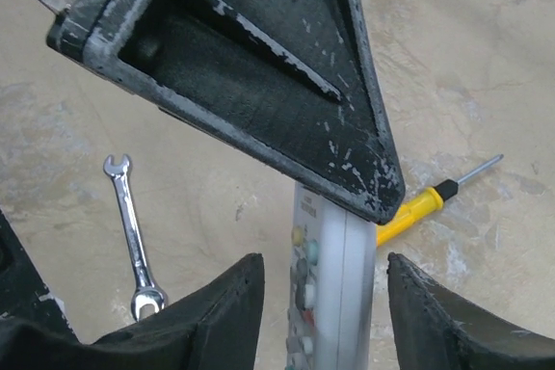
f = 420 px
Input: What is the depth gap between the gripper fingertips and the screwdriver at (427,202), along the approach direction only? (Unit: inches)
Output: Around 4.8 inches to go.
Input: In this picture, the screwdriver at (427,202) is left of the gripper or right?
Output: It's right for the screwdriver at (427,202).
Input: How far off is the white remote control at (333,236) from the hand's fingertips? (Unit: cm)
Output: 3.1 centimetres.
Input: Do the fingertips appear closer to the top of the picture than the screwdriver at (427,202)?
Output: No.
